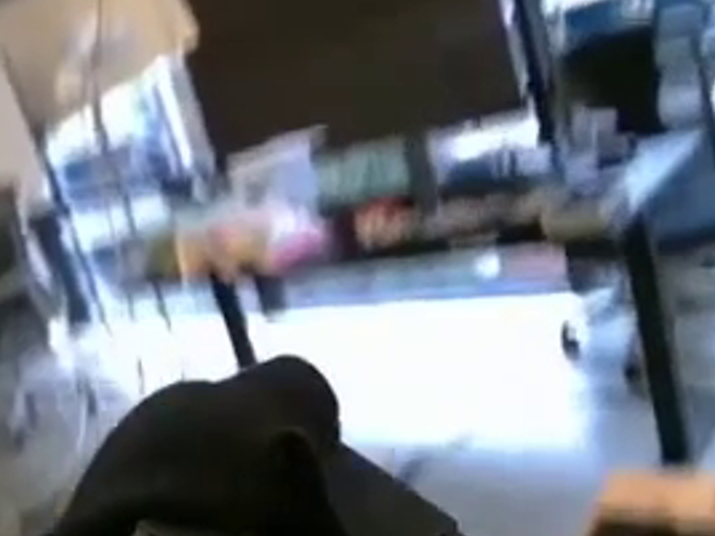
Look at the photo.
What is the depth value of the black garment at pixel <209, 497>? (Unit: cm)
~7.6 centimetres
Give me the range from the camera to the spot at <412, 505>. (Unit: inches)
~3.1 inches
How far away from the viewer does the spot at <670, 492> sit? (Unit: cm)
~88.3 centimetres
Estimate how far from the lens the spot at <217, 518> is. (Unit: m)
~0.073 metres
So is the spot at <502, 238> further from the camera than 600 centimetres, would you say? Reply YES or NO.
NO
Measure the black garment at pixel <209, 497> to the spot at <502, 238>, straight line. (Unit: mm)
~2251 millimetres
